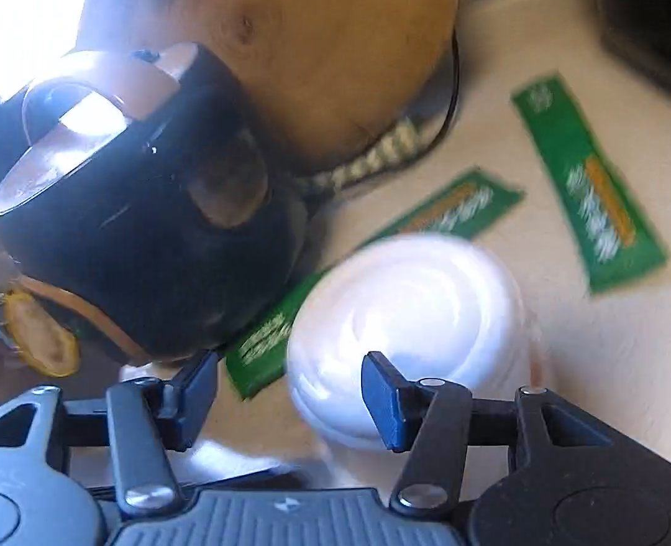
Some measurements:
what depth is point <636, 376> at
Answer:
~216 mm
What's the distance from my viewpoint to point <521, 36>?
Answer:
~481 mm
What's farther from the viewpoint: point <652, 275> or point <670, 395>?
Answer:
point <652, 275>
